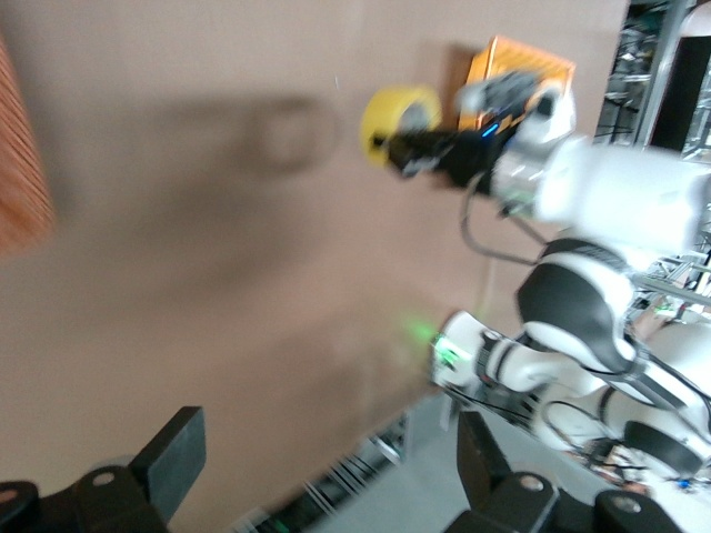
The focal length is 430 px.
What's the z-distance of the point at (83,98) from the camera?
1) 75.8 cm
2) 46.0 cm
2
distance from camera to the point at (389,51)?
1) 140.9 cm
2) 273.6 cm
3) 72.6 cm
4) 531.3 cm
3
the depth at the point at (687,414)?
1) 14.4 cm
2) 27.6 cm
3) 7.5 cm
4) 52.9 cm
4
Quick sanity check: the point at (543,46) more than 70 cm out from the camera?
1) No
2) Yes
2
Quick one: depth of the point at (119,64)?
1) 9.9 cm
2) 16.6 cm
3) 47.2 cm
4) 28.0 cm
3
